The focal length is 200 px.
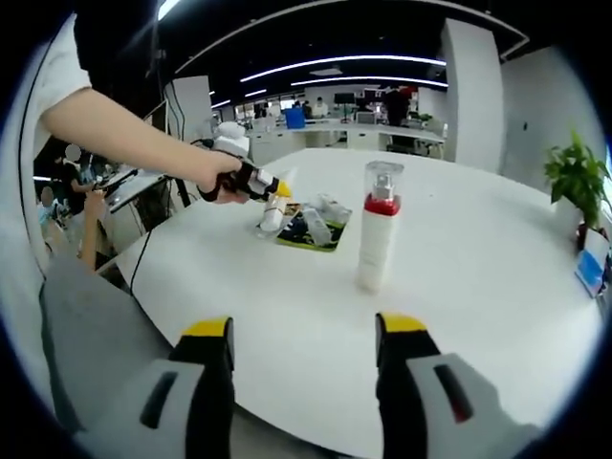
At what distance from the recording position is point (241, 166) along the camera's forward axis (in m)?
0.324

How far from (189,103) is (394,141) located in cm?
426.7

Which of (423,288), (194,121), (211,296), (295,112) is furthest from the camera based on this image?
(194,121)

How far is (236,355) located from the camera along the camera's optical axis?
19.0 cm

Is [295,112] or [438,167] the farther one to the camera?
[295,112]

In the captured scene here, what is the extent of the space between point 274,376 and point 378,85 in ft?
20.708

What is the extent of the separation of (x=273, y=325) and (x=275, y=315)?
0.054 ft

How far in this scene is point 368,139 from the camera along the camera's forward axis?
2099 mm

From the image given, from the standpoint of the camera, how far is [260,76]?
4.245m

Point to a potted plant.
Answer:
(574,172)

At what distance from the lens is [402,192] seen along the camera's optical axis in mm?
519

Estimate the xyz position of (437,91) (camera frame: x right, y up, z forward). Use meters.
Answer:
(3.645, 3.758, 3.596)

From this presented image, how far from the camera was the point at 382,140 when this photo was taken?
222.1 centimetres

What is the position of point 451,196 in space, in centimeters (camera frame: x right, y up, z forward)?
(44.5, 9.6, 48.0)

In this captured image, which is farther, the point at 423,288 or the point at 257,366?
the point at 423,288

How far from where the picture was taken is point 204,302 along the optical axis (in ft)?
0.851

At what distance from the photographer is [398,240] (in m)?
0.341

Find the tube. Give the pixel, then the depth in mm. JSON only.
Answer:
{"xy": [273, 216], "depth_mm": 387}

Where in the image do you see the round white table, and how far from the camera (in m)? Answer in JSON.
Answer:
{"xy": [459, 306], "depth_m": 0.200}

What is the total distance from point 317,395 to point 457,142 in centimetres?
277.1
